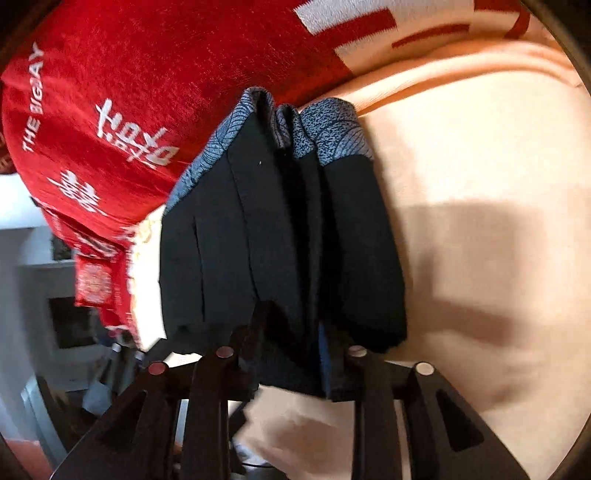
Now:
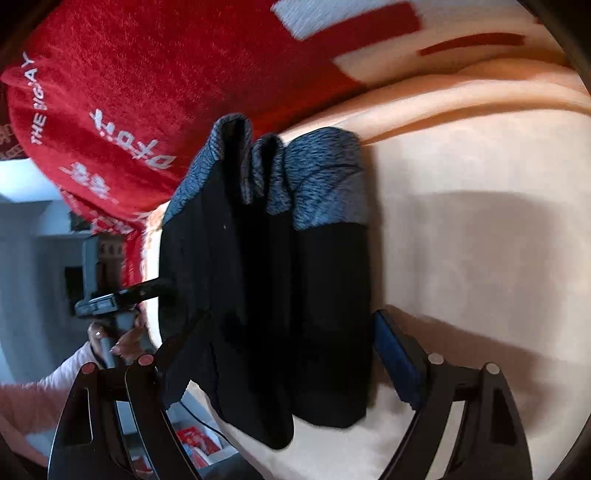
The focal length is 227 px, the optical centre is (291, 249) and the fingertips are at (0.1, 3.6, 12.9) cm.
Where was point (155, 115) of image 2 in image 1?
[172, 100]
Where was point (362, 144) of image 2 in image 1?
[357, 115]
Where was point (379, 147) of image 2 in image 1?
[371, 116]
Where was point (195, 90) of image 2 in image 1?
[219, 73]
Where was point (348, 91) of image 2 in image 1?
[340, 78]
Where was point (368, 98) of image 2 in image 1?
[356, 81]
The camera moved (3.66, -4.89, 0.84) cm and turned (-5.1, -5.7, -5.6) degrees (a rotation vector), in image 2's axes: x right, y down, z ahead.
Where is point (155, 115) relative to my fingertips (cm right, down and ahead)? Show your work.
In image 1: (172, 100)
Lens distortion: too large to triangulate
Depth by eye ≈ 15.1 cm
Right of the camera ≈ -12.2 cm
Down from the camera ≈ -12.1 cm
Offset = (right, down, depth) - fingertips = (-12.2, -12.1, 15.1) - (0.1, 3.6, 12.9) = (-12.3, -15.7, 2.2) cm
Would the fingertips close on that exact spot? no
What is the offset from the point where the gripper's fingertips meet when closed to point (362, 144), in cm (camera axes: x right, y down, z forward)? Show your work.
In image 1: (357, 115)
Lens distortion: too large to triangulate
Depth by eye ≈ 12.8 cm
Right of the camera ≈ 4.5 cm
Down from the camera ≈ -6.6 cm
Offset = (right, down, depth) - fingertips = (4.5, -6.6, 12.8) - (0.1, 3.6, 12.9) = (4.4, -10.2, -0.1) cm
Would the fingertips close on that exact spot? no
